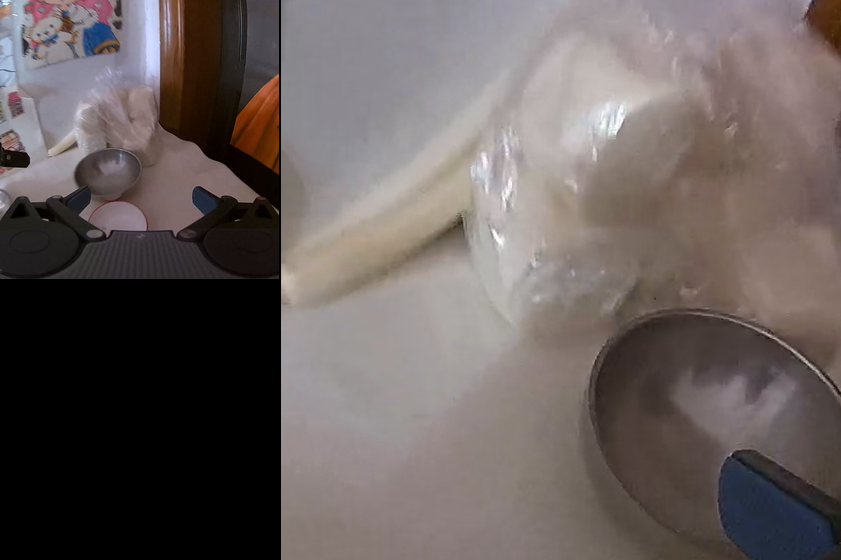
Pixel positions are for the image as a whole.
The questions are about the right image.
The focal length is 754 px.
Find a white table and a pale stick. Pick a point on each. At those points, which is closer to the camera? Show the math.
White table: pixel (368, 439), depth: about 30.1 cm
Pale stick: pixel (368, 228), depth: about 34.2 cm
Compare the depths: 30.1 < 34.2
Answer: white table
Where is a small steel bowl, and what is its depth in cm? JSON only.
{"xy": [726, 424], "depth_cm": 31.0}
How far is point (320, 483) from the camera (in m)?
0.282
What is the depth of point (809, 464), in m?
0.290
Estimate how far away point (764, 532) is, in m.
0.119
